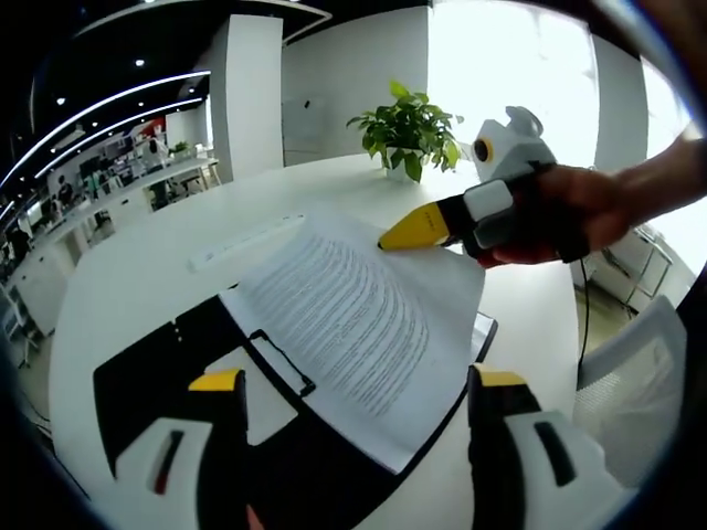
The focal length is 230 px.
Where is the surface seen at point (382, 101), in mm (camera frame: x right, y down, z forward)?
(301, -1867, 2158)

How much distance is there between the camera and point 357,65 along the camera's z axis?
205.5cm

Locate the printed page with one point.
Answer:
(348, 320)

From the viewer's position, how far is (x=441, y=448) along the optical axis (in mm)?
143

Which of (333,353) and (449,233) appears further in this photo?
(333,353)

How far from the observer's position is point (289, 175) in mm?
899

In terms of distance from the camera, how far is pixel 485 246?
5.94 inches

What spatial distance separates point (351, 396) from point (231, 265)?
0.30 metres

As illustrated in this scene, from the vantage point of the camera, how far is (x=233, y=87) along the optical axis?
172.2 cm

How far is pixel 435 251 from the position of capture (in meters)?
0.17

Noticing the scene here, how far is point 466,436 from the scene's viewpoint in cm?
14.8

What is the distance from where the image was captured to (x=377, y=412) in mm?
169

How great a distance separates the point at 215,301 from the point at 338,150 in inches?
117.04

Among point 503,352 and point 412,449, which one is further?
point 503,352

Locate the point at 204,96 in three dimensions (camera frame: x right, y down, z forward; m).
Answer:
(-4.184, -4.663, 4.101)

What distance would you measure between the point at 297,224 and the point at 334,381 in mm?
366

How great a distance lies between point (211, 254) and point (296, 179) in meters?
0.54

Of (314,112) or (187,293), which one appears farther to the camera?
(314,112)
